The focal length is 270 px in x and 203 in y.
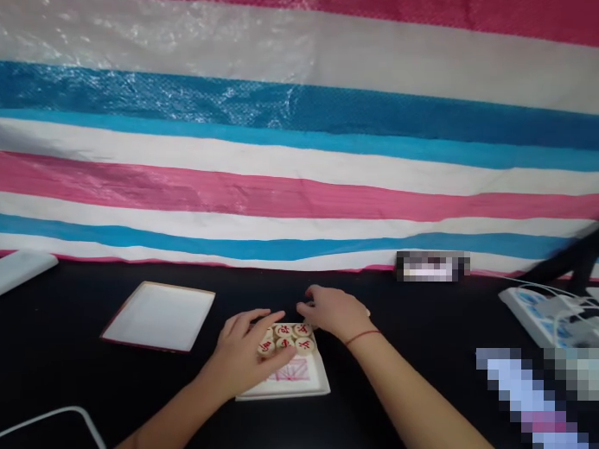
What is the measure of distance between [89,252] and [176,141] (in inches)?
12.39

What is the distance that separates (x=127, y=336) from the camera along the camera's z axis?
332 mm

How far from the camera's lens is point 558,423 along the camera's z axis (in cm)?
44.0

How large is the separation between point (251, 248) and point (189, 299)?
5.66 inches

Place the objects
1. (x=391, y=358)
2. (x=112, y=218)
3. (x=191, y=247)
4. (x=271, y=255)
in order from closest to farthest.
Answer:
(x=391, y=358)
(x=112, y=218)
(x=191, y=247)
(x=271, y=255)

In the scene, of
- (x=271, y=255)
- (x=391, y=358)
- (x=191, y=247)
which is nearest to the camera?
(x=391, y=358)

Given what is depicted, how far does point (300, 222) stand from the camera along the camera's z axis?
406 mm

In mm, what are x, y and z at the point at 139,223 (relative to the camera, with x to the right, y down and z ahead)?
(-224, -2, 356)

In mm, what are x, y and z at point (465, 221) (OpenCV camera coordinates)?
(280, -4, 509)

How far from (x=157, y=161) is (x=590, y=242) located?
808 mm

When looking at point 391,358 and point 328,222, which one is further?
point 328,222

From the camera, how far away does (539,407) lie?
0.447 m

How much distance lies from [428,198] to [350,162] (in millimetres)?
170

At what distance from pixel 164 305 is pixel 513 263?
72.4 cm

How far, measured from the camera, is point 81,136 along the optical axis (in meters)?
0.287

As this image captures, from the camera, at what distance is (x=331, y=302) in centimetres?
35.6

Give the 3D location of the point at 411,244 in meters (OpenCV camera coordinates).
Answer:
(0.216, 0.053, 0.563)

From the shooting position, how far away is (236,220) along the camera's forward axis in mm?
377

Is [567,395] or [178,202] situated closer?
[178,202]

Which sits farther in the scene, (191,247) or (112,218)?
(191,247)

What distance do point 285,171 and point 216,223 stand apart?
132 millimetres

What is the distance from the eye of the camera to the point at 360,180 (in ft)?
1.195

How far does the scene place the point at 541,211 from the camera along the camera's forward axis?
1.729 feet
